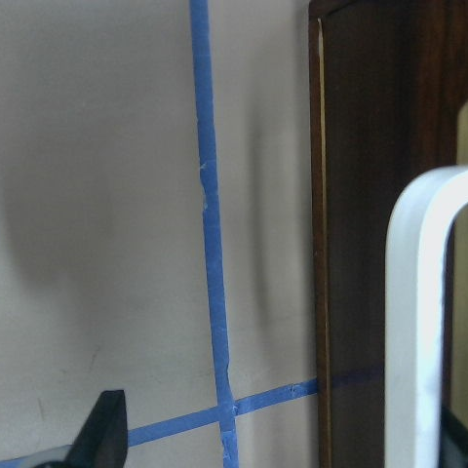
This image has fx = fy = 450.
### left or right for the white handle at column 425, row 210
Right.

